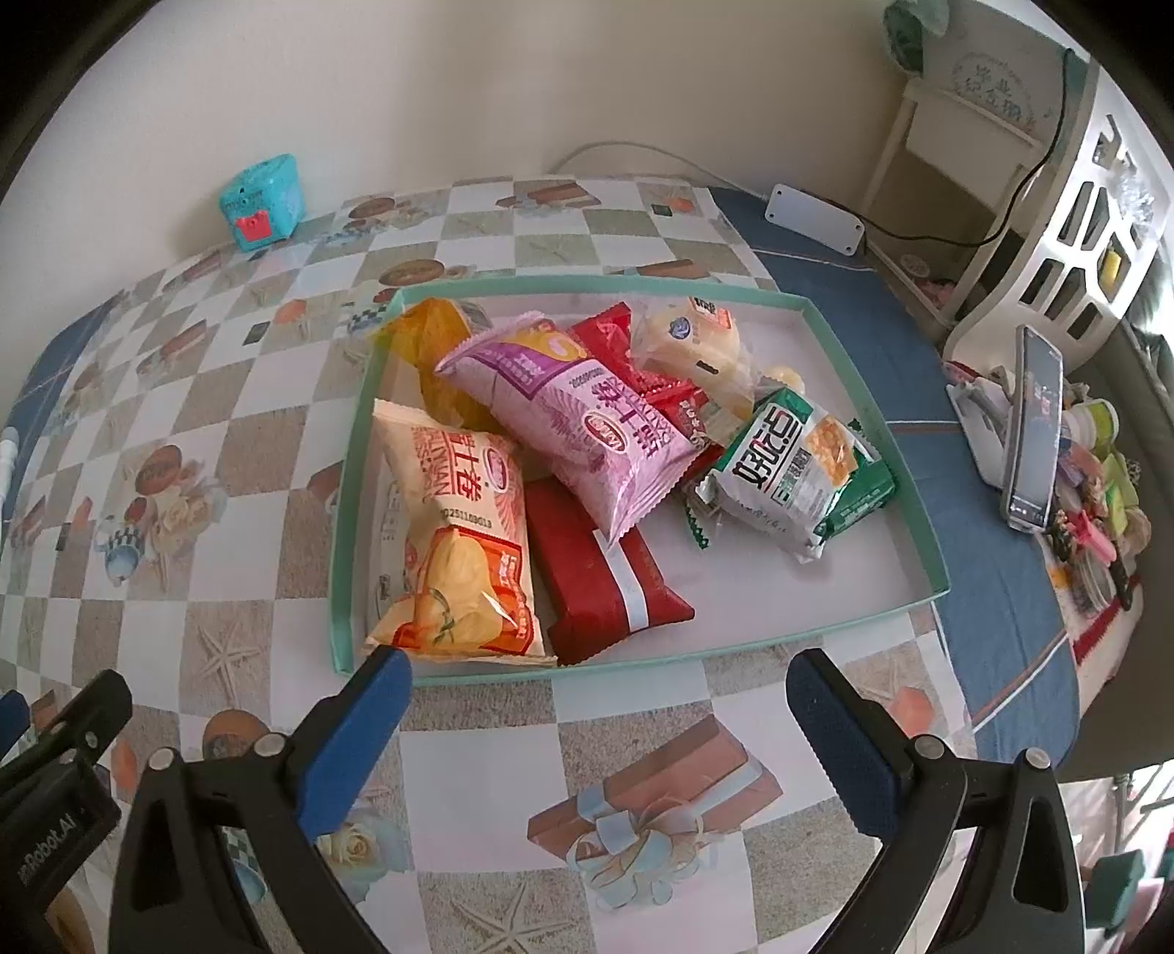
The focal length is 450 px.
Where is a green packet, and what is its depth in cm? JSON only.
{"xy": [797, 475], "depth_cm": 17.4}
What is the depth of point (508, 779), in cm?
15.5
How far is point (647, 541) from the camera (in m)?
0.209
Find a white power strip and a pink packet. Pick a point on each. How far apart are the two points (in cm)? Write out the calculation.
White power strip: at (792, 210), depth ≈ 39.5 cm
Pink packet: at (613, 448), depth ≈ 15.5 cm
Offset across the image ≈ 39.7 cm
Depth offset = 39.5 - 15.5 = 24.0 cm
Straight-line distance = √(offset across the image² + depth offset²) = √(39.7² + 24.0²) = 46.4 cm
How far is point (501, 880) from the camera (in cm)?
13.1
